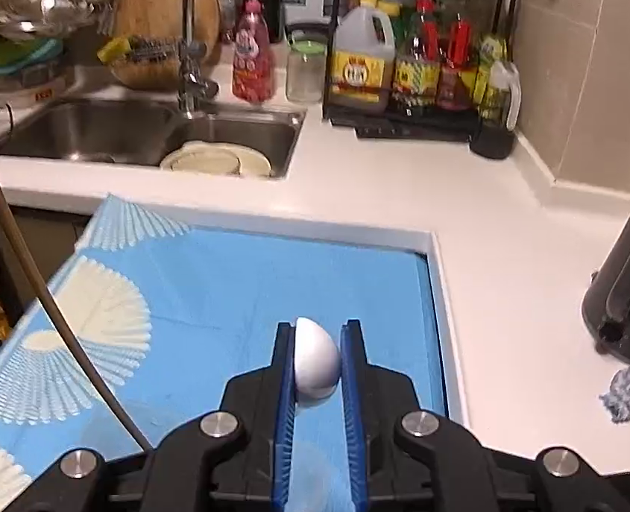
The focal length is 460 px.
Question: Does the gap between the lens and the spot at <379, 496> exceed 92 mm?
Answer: no

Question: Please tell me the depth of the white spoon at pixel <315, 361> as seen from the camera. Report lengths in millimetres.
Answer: roughly 117 mm

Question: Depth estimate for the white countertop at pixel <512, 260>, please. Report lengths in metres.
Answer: roughly 0.60 m

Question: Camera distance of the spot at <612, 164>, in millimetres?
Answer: roughly 660 mm

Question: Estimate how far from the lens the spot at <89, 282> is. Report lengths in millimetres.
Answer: roughly 556 mm

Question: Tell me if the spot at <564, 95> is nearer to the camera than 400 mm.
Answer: no

